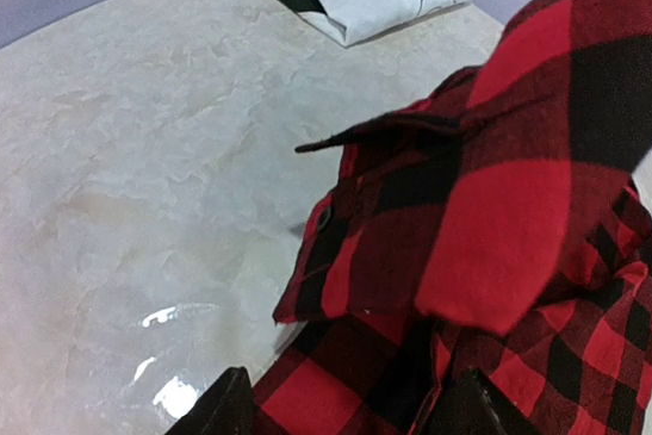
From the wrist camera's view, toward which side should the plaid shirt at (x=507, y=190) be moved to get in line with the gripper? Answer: Left.
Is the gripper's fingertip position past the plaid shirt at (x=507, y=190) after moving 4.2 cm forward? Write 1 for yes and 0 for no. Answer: 1
